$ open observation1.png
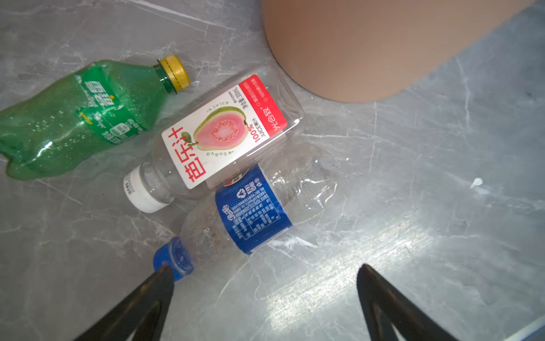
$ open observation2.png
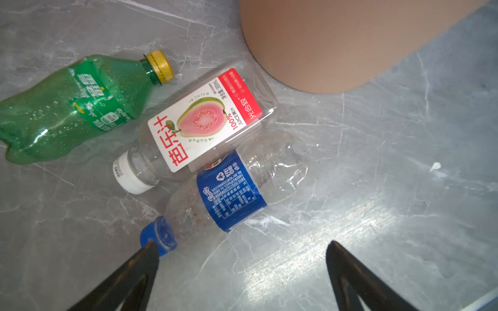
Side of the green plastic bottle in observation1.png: left.
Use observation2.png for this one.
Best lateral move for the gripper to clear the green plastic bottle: right.
